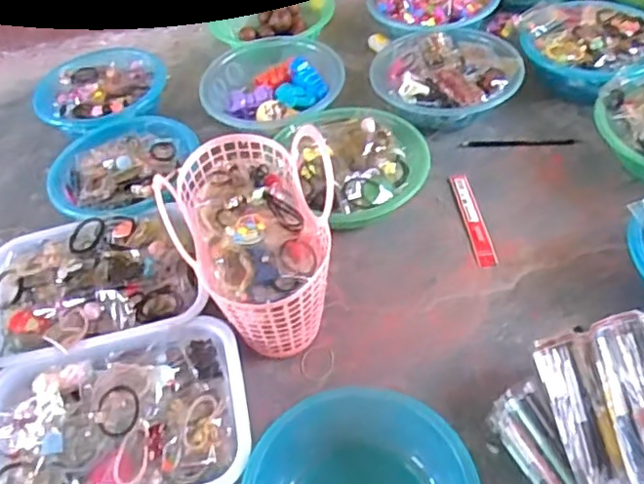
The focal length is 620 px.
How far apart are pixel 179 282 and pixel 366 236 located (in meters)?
0.266

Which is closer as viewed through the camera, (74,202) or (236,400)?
(236,400)

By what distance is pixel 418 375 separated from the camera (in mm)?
754

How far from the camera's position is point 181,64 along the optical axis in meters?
1.221

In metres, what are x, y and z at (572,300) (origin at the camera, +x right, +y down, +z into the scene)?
(0.319, 0.074, 0.793)

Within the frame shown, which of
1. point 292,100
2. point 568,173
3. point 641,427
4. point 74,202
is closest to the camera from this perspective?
point 641,427

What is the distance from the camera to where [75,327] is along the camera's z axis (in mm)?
741

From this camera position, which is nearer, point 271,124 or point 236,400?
point 236,400

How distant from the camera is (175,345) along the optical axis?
721 mm

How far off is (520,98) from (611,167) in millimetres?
190

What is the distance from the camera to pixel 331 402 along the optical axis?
2.118 ft

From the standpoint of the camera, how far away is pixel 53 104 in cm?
104.8

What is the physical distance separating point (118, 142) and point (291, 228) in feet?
1.269

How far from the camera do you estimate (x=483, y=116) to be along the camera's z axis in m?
1.033

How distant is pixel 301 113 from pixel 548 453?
64.1cm

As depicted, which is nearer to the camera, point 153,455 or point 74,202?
point 153,455

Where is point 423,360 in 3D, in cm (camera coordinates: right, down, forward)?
(12.5, 14.6, 76.6)

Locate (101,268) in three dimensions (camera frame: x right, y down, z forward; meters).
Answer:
(-0.273, 0.033, 0.774)

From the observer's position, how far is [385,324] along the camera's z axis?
796 mm

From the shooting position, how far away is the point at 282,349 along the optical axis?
73.9 centimetres

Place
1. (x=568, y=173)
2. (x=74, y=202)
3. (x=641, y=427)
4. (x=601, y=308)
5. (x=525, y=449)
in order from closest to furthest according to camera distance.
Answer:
(x=641, y=427) < (x=525, y=449) < (x=601, y=308) < (x=74, y=202) < (x=568, y=173)

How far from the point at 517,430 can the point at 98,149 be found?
69.9 cm

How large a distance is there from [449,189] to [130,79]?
586 millimetres
